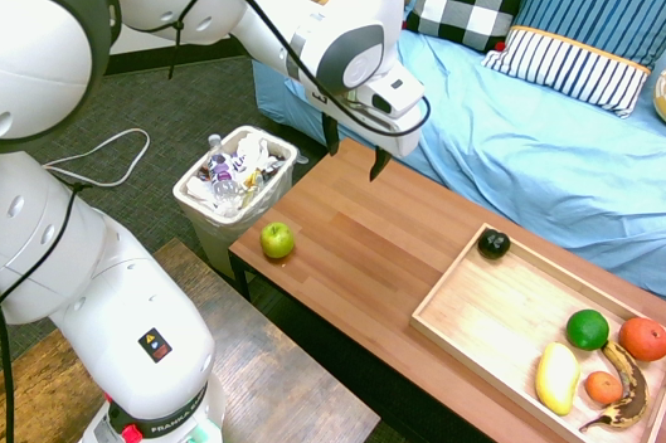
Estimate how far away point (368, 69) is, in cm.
61.0
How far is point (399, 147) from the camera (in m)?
0.725
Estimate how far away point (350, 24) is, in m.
0.574
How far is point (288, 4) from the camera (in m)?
0.604
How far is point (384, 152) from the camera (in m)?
0.778
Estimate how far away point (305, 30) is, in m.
0.578
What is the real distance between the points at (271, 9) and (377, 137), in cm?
25.7
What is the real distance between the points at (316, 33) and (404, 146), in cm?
23.1
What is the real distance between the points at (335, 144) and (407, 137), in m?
0.177
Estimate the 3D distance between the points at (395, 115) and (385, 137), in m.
0.059
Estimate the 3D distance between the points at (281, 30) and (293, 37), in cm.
2.0
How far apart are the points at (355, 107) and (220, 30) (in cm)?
37.6
